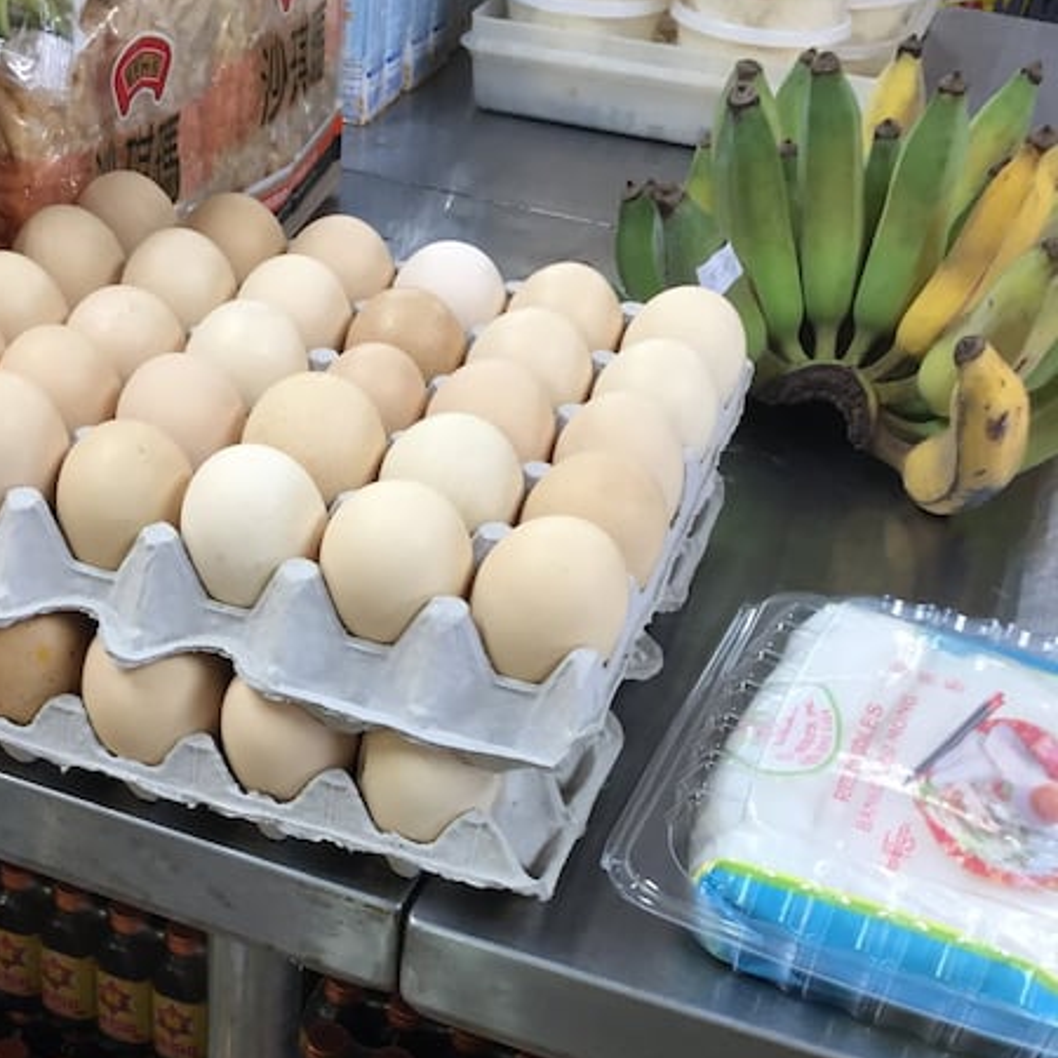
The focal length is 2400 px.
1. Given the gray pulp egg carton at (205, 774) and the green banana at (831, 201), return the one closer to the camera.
gray pulp egg carton
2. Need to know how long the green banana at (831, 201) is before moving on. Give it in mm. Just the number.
129
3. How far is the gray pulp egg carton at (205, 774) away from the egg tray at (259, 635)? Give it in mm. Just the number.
52
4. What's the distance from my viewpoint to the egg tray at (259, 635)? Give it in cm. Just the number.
77.9
